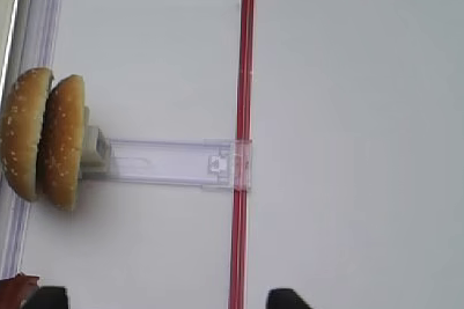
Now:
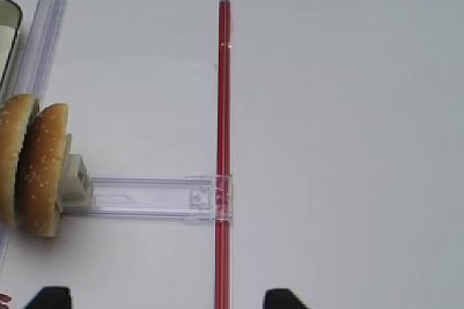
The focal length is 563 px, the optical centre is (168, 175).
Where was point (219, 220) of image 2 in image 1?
[237, 189]
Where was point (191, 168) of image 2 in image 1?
[210, 127]
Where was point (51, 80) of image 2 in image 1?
[62, 19]
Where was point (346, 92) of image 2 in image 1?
[378, 40]
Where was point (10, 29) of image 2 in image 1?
out of view
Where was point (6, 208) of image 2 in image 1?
[28, 193]
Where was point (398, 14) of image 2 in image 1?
out of view
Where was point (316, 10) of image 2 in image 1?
out of view
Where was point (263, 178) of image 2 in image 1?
[283, 142]
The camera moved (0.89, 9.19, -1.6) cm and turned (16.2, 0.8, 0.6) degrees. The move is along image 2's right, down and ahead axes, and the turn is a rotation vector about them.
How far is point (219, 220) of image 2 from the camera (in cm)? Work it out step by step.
Same point in image 1: (237, 189)
Lens distortion: small
With the camera's turn undone = (237, 189) rotated by (-16.2, -0.8, -0.6) degrees = (233, 353)
Shift in y = 353 - 220 = 133 px
Pixels from centre = 353 - 175 = 178 px
Depth = (focal length * move down - pixels from centre * move ahead) / shift = (563 * 9.19 - 178 * (-1.6)) / 133 = (5173.97 - (-284.8)) / 133 = 5458.77 / 133 = 41.0 cm
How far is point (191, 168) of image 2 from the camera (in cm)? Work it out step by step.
Same point in image 1: (210, 127)
Lens distortion: small
With the camera's turn undone = (210, 127) rotated by (-16.2, -0.8, -0.6) degrees = (203, 287)
Shift in y = 287 - 168 = 119 px
Pixels from centre = 287 - 175 = 112 px
Depth = (focal length * move down - pixels from centre * move ahead) / shift = (563 * 9.19 - 112 * (-1.6)) / 119 = (5173.97 - (-179.2)) / 119 = 5353.17 / 119 = 45.0 cm
